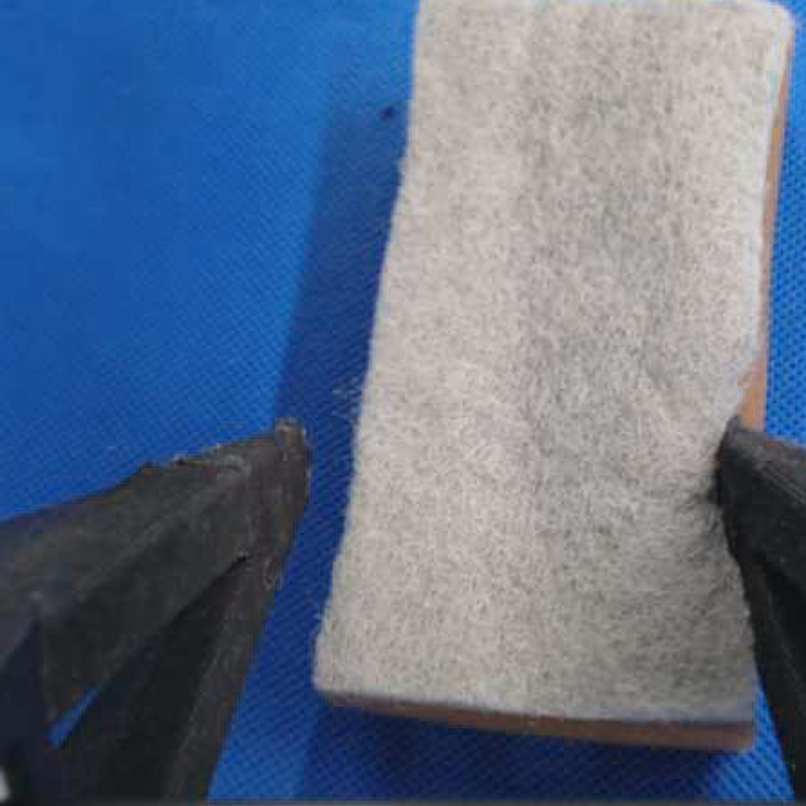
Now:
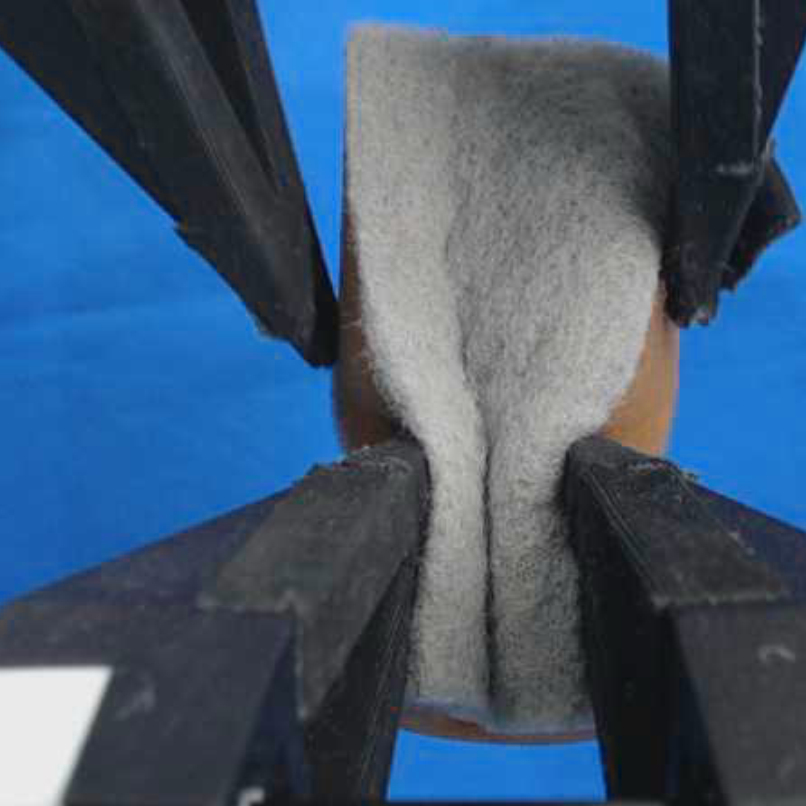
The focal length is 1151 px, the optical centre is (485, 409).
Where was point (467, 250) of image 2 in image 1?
moved
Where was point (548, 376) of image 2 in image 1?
moved
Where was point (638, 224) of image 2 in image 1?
moved
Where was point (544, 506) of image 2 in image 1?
moved
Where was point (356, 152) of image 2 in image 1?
moved
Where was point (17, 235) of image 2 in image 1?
out of view
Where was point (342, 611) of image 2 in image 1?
on the gripper
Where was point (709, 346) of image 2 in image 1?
out of view
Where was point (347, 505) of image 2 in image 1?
on the gripper
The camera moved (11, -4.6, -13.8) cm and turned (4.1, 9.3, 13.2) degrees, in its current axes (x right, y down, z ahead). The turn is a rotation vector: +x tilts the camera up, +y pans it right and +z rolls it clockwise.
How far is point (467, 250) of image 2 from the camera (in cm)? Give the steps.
Match in image 1: it moved, so can't triangulate
Depth by eye ≈ 14.9 cm
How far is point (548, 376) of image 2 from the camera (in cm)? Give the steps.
Match in image 1: it moved, so can't triangulate
Depth by eye ≈ 14.5 cm
